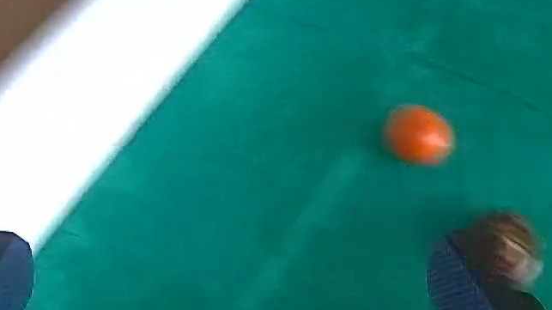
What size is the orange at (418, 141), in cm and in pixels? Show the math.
Actual size: about 3.3 cm
Opposite edges: (418, 105), (418, 165)
Size in the image = 165 - 105 = 60 px
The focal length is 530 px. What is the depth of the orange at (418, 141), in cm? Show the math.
Distance = focal length * actual size / size in the image = 530 * 3.3 / 60 = 29.1 cm
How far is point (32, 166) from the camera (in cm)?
27.5
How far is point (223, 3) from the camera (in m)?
0.381
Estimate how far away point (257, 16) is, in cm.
38.8
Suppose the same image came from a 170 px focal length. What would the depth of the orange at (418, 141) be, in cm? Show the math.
Distance = focal length * actual size / size in the image = 170 * 3.3 / 60 = 9.3 cm
